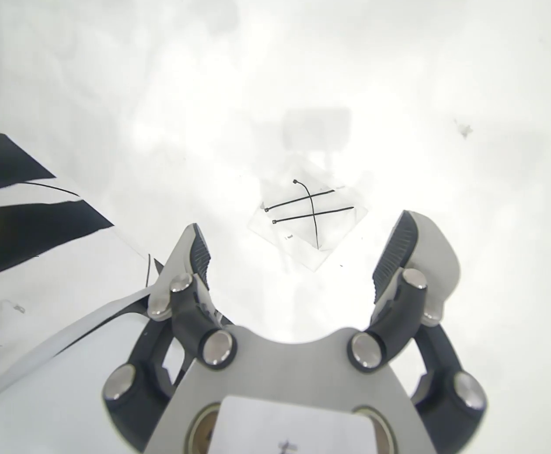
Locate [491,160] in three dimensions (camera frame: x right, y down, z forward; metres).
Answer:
(0.194, -0.059, 0.152)

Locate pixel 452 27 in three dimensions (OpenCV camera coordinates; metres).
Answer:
(0.137, -0.155, 0.125)

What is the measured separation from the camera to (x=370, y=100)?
16.4cm

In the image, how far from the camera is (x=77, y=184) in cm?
33.5

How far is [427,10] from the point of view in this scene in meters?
0.13

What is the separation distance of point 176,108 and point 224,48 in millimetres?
87

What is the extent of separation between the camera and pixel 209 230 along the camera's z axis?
29.6cm

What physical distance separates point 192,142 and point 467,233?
32.6 centimetres

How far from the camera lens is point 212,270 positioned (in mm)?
330

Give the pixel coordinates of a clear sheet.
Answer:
[338, 233]

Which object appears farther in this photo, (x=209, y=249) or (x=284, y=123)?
(x=209, y=249)

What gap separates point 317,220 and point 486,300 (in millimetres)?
210

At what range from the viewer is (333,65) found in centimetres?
16.2

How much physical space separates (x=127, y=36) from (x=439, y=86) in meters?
0.32

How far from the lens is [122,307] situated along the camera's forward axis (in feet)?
1.39

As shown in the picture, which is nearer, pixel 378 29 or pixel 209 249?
pixel 378 29

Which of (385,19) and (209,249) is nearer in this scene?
(385,19)

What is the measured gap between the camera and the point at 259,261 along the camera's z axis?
0.957ft
